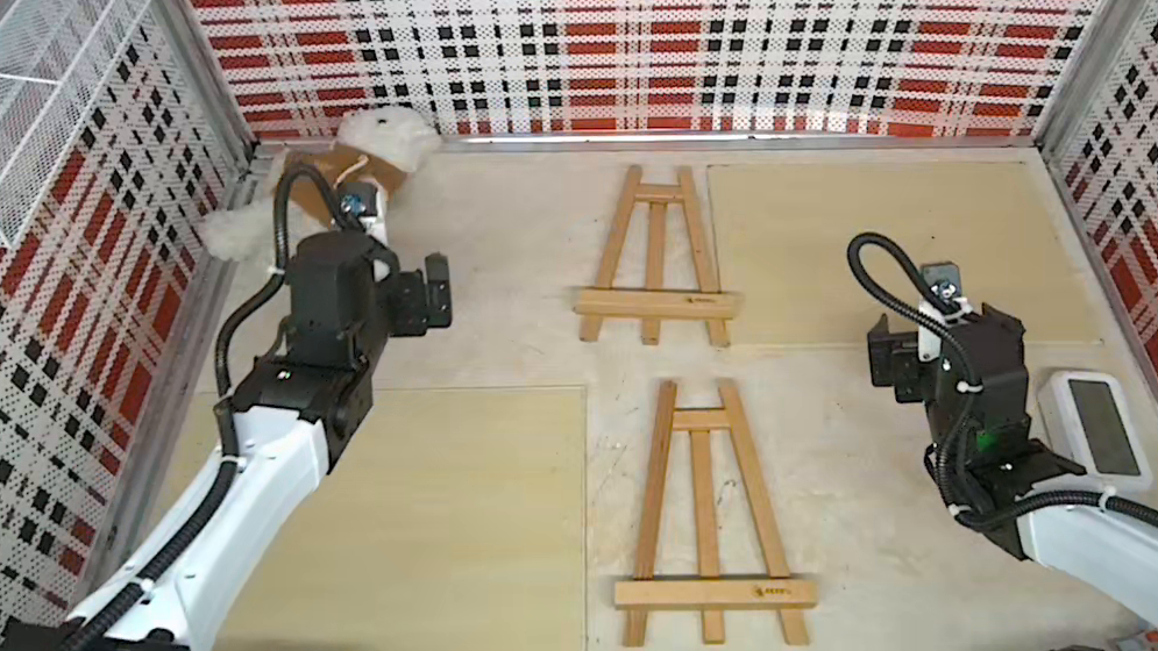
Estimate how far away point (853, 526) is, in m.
0.889
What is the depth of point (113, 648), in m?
0.420
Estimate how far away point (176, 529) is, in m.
0.483
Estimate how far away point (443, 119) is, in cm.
126.3
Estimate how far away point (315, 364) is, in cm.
64.5
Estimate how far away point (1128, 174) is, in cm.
109.9
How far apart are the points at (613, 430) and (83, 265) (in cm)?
60.4
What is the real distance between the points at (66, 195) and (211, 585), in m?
0.597
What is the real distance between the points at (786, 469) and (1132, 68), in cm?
69.0
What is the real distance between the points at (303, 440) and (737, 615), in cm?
47.5
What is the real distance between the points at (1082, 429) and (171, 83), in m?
1.157
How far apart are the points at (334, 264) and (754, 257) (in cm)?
61.5
